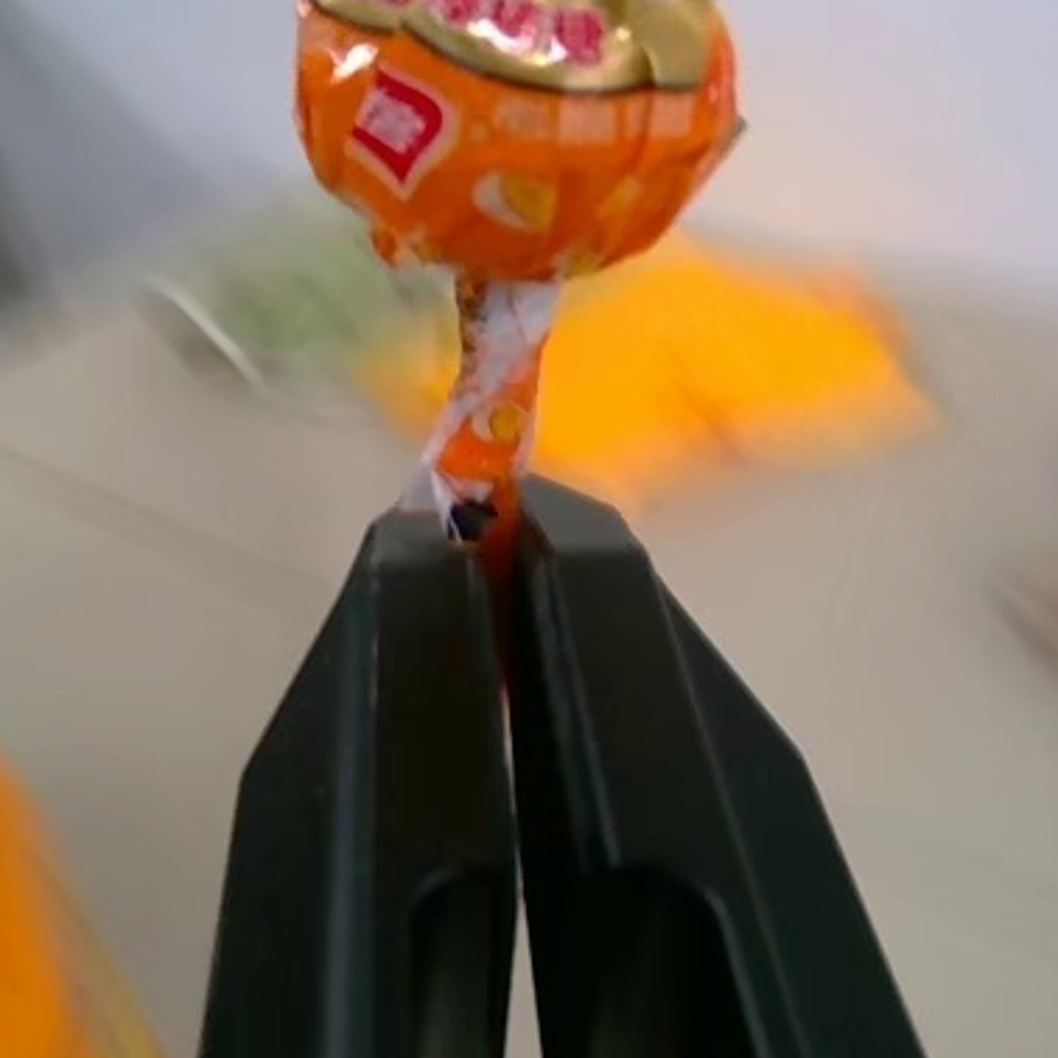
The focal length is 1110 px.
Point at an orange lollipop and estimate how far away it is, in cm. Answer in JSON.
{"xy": [519, 107], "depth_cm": 8.0}
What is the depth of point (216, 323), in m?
0.618
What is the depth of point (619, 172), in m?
0.083
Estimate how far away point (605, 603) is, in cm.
7.4
